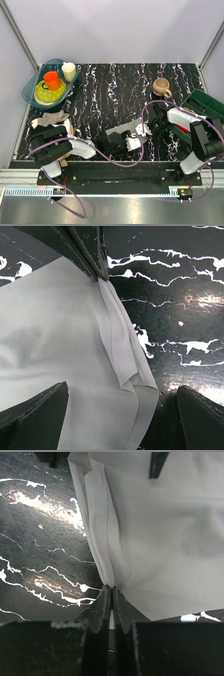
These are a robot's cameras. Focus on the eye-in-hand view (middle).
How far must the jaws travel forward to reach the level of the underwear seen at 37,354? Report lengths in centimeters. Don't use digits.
Four centimetres

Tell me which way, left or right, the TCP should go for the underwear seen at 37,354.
Left

